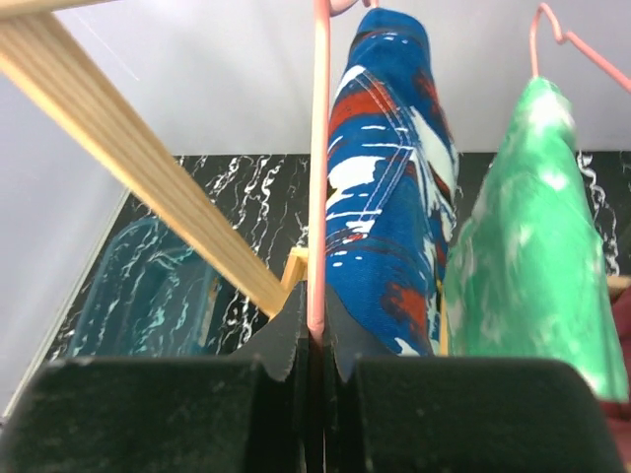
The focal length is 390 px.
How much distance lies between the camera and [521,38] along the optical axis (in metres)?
0.54

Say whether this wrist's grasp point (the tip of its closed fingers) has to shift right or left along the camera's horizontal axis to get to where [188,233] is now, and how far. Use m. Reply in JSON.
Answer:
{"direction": "left", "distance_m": 0.127}

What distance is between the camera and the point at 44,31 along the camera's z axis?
0.24 meters

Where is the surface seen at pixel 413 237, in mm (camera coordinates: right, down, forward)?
(50, -1, 204)

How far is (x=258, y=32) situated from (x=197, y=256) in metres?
0.44

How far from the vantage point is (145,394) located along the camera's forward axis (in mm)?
32

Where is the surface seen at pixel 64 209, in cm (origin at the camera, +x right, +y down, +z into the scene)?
(-59.6, -7.3, 89.4)

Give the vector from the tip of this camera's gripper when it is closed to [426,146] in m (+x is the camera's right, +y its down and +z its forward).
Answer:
(0.068, -0.078, 0.091)

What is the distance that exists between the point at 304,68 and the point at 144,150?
0.42 meters

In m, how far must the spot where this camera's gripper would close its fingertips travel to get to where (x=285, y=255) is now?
0.60

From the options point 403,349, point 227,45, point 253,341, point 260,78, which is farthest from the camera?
point 260,78

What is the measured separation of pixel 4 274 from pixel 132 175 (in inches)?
27.47

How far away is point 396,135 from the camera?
0.22m

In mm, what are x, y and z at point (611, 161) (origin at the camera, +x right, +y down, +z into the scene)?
(505, -138, 660)

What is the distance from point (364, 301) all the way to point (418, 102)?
0.14m

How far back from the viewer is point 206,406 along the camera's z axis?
3.1cm

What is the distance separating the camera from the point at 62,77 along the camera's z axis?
25.0 centimetres

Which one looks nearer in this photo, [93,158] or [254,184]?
[254,184]

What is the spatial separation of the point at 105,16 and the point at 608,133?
0.88m

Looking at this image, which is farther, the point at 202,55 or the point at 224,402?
the point at 202,55

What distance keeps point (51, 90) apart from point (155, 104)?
25.32 inches

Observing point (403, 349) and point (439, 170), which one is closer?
point (403, 349)

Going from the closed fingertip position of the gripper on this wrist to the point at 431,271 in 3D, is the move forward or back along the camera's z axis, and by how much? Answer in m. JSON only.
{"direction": "forward", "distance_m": 0.065}

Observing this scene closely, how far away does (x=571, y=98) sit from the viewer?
60.2 cm

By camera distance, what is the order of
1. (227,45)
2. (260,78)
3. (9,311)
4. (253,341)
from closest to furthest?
(253,341)
(227,45)
(260,78)
(9,311)

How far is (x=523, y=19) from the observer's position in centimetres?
51.2

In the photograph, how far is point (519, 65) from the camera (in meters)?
0.57
